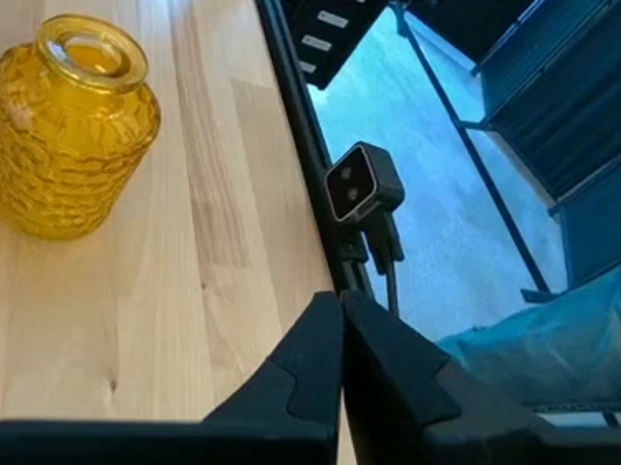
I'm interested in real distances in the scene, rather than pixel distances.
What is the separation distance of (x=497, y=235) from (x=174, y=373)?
2044mm

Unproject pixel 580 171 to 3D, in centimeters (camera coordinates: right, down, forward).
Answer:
(121.5, -27.8, 246.1)

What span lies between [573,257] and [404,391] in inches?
99.27

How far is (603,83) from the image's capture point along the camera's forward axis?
2336 millimetres

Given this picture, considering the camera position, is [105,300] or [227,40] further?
[227,40]

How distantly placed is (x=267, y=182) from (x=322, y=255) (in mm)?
66

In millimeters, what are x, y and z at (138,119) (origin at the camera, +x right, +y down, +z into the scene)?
(-78, -51, 238)

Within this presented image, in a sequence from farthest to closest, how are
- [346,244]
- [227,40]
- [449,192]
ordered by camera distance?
[449,192] → [227,40] → [346,244]

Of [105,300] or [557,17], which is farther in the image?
[557,17]

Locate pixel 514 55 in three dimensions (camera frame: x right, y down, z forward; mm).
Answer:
(1061, -928, 2821)

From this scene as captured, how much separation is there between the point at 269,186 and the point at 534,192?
2456mm

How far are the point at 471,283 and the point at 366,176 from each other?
62.43 inches

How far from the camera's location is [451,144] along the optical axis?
2405 mm

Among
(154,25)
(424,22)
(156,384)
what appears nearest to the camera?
(156,384)

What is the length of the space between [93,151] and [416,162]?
199.0 cm

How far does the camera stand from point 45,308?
0.246m

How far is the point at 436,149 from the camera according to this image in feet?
7.554

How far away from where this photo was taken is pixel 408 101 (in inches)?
95.53

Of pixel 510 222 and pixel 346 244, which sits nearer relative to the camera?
pixel 346 244

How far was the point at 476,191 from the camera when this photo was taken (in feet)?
7.414

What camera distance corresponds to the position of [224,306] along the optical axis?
300 millimetres

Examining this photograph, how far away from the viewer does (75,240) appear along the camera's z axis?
0.899ft

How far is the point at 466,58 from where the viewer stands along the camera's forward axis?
123.84 inches
